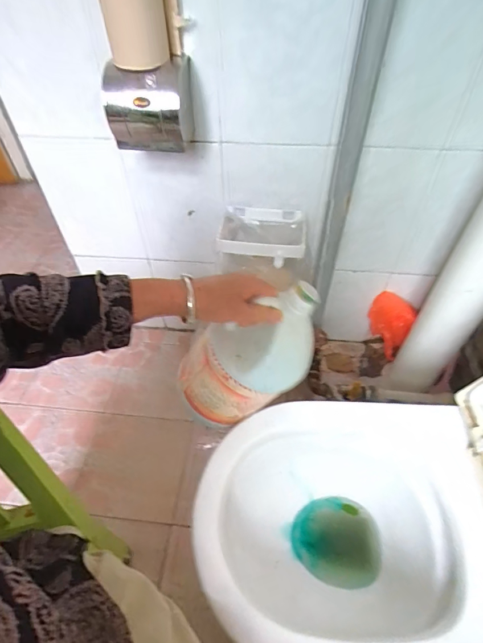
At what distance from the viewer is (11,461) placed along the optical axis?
15.32 inches

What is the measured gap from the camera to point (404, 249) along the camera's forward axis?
83.2cm

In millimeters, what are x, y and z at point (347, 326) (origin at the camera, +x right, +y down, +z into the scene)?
(317, 14, 1074)

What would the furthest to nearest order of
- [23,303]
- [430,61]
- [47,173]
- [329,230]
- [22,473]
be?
[47,173] > [329,230] > [430,61] > [22,473] > [23,303]

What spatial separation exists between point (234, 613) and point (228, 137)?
747mm

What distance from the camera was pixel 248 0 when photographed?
0.534 m

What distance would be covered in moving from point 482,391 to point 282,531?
1.259ft

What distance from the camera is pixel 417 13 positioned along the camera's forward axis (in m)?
0.497

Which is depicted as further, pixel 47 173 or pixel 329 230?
pixel 47 173

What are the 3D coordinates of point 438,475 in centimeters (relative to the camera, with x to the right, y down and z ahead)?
(32.5, 25.4, 59.4)

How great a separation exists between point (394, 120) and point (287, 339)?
0.469 m

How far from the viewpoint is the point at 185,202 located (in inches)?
31.71

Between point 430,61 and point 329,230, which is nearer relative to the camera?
point 430,61

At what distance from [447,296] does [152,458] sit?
2.454 ft

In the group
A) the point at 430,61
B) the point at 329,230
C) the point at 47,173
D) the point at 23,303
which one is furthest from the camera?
the point at 47,173

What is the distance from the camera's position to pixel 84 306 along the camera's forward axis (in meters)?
0.375

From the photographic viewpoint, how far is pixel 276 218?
800 millimetres

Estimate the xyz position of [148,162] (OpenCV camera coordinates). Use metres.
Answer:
(-0.196, -0.338, 0.763)

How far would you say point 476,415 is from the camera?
1.650 feet

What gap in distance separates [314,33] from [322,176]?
23.2 cm

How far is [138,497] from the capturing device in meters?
0.830

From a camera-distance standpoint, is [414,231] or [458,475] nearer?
[458,475]

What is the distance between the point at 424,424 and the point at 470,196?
471 millimetres
